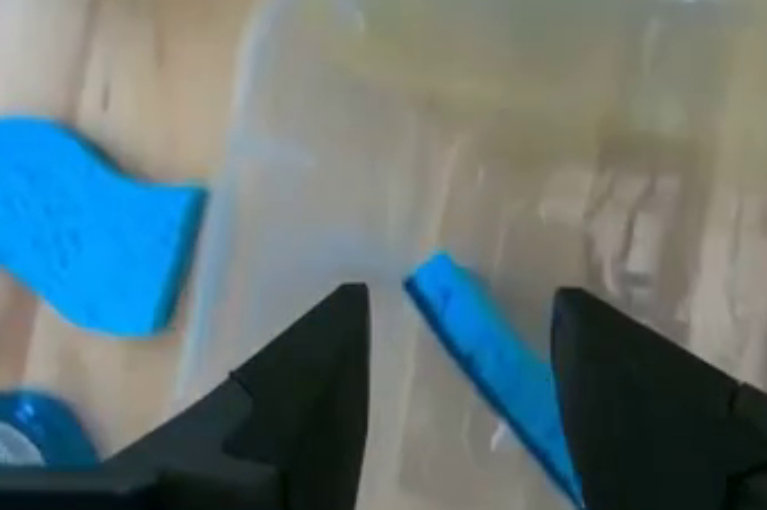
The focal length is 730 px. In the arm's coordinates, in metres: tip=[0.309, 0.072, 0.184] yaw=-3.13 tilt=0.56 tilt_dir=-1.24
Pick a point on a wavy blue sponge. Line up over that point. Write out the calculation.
Wavy blue sponge: pixel (497, 377)
Where the gripper would land: (515, 328)
Offset right in the image ≈ -0.005 m
Offset up in the image ≈ -0.014 m
Image right, in the arm's axes = (cos(yaw), sin(yaw)) = (cos(-3.13), sin(-3.13)) = (-1.000, -0.012)
Image up, in the arm's axes = (-sin(yaw), cos(yaw)) = (0.012, -1.000)
Move = offset right · image right + offset up · image up = -0.005 · (-1.000, -0.012) + (-0.014) · (0.012, -1.000) = (0.005, 0.014) m
Goal = tip + move = (0.309, 0.072) + (0.005, 0.014) = (0.314, 0.086) m
Length of the move = √(0.005² + 0.014²) = 0.015 m
Lined up before moving (within 0.02 m)? 0.015 < 0.02, so yes
